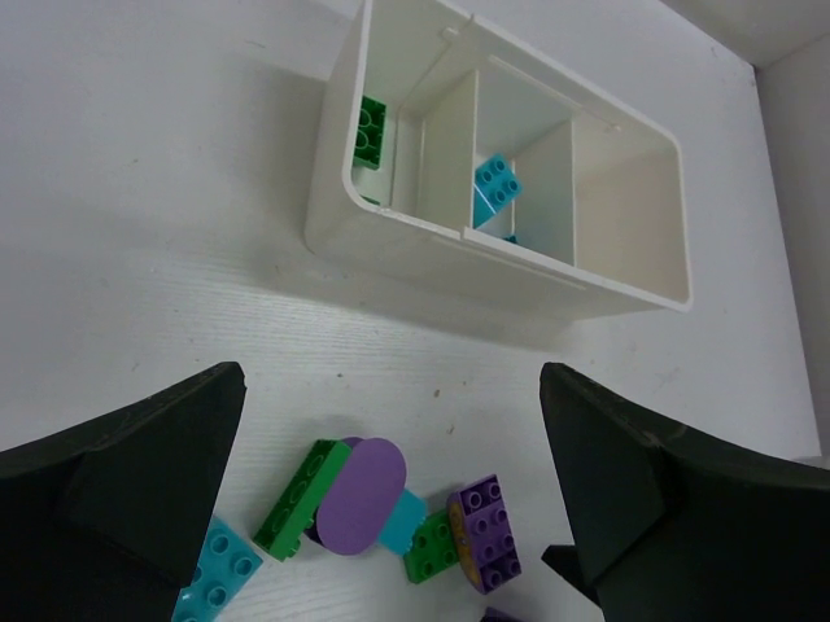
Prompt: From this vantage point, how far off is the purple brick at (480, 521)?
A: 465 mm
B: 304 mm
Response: B

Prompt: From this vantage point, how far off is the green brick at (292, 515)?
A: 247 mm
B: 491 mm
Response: A

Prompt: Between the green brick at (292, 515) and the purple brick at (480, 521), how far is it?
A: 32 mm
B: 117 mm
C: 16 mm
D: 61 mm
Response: B

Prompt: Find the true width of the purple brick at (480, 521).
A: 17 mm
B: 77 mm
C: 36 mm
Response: C

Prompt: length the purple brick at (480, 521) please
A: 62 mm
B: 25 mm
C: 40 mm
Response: A

